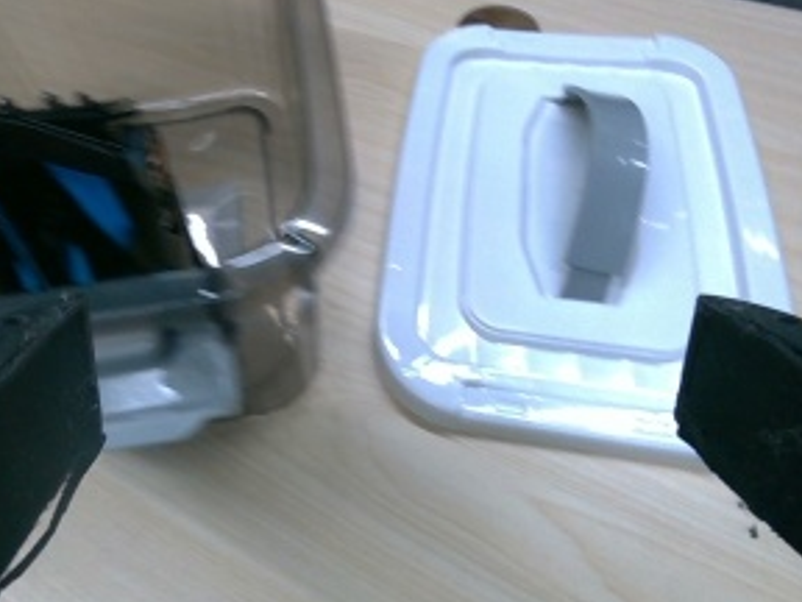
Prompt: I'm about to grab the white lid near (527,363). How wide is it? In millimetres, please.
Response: 173

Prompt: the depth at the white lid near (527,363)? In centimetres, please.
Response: 24.6

